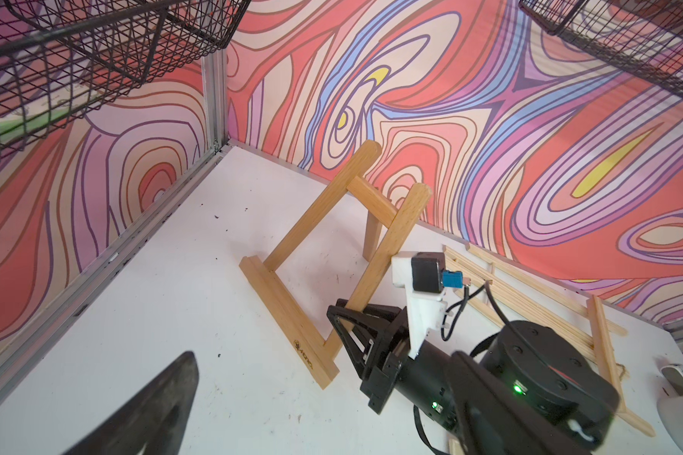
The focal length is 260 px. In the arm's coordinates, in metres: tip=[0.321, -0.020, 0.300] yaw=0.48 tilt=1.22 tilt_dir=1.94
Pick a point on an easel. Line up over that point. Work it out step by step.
Easel: pixel (317, 350)
Spot straight below the gripper: (250, 437)
Offset right in the image ≈ 0.067 m
Offset up in the image ≈ 0.081 m
Image right, in the arm's axes = (cos(yaw), sin(yaw)) = (cos(0.48), sin(0.48)) = (0.887, 0.462)
Image up, in the arm's axes = (-sin(yaw), cos(yaw)) = (-0.462, 0.887)
Move = offset right × image right + offset up × image up = 0.067 × (0.887, 0.462) + 0.081 × (-0.462, 0.887) = (0.022, 0.103) m
Target = tip + move = (0.321, -0.020) + (0.022, 0.103) = (0.343, 0.083) m
Length of the move = √(0.022² + 0.103²) = 0.105 m
Lined up before moving (within 0.02 m)? 0.105 ≥ 0.02, so no
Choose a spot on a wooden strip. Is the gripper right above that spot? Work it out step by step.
Wooden strip: pixel (365, 156)
Spot straight below the gripper: (250, 437)
Offset right in the image ≈ 0.069 m
Offset up in the image ≈ 0.229 m
Image right, in the arm's axes = (cos(yaw), sin(yaw)) = (cos(0.48), sin(0.48)) = (0.887, 0.462)
Image up, in the arm's axes = (-sin(yaw), cos(yaw)) = (-0.462, 0.887)
Move = offset right × image right + offset up × image up = 0.069 × (0.887, 0.462) + 0.229 × (-0.462, 0.887) = (-0.045, 0.235) m
Target = tip + move = (0.321, -0.020) + (-0.045, 0.235) = (0.276, 0.215) m
Length of the move = √((-0.045)² + 0.235²) = 0.239 m
Lined up (within 0.02 m)? 0.239 ≥ 0.02, so no
